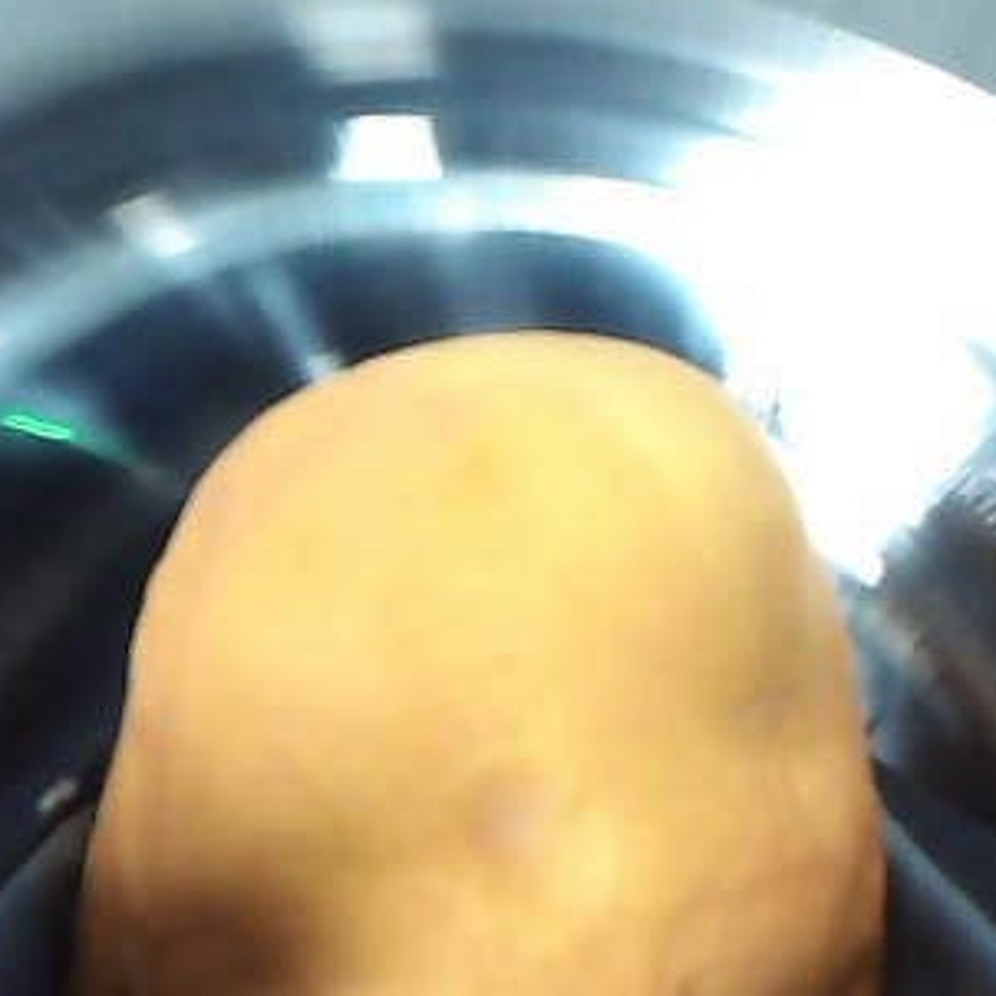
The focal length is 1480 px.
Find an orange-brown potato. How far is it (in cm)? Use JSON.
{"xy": [486, 855], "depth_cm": 8.5}
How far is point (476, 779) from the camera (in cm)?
8.6
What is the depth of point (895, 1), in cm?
33.5
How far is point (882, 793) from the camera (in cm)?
11.8
